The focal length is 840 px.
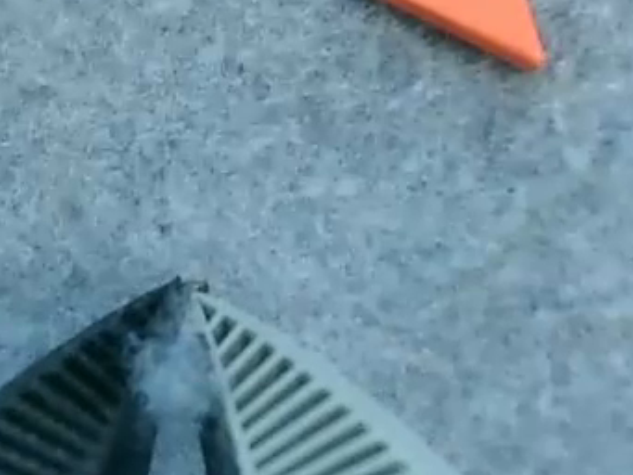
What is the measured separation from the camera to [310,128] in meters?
0.138

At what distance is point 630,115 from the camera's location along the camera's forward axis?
5.12 inches

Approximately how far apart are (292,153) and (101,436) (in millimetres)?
59

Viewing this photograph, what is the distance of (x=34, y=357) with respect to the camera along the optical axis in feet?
0.477

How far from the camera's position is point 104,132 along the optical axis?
14.4 cm

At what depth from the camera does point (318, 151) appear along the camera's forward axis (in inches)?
5.42

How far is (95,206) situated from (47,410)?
0.174ft

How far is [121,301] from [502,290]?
62 millimetres

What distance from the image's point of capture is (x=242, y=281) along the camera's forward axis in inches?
5.50

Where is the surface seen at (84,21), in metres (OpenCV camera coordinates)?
(-0.041, -0.039, 0.145)

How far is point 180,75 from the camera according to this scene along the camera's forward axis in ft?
0.465

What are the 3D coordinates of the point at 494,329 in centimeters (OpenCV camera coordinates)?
(2.7, 1.4, 13.3)

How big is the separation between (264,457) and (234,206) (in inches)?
2.19

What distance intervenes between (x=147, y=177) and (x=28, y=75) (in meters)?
0.030

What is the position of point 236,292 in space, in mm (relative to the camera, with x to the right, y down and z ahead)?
(-13, 9, 140)

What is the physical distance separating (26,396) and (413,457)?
4.6 cm

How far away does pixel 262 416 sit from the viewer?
0.325ft

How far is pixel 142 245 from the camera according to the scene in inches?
5.61
